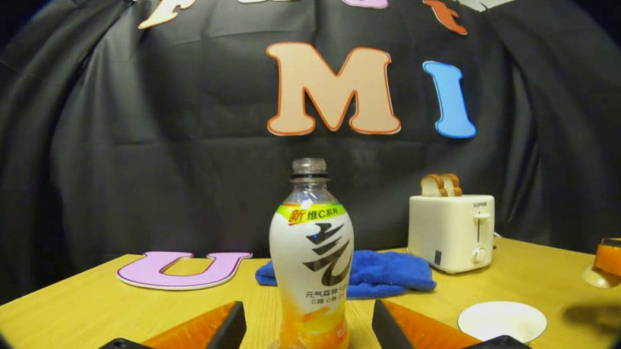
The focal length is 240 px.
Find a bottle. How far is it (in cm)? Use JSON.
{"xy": [311, 265], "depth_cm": 15.0}
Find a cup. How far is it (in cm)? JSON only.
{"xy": [501, 320], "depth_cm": 14.4}
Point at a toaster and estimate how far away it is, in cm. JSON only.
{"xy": [451, 231], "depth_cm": 42.3}
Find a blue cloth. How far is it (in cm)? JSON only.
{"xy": [381, 273], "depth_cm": 40.1}
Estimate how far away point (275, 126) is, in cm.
61.3
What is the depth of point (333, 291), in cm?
15.9
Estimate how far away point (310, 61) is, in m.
0.595
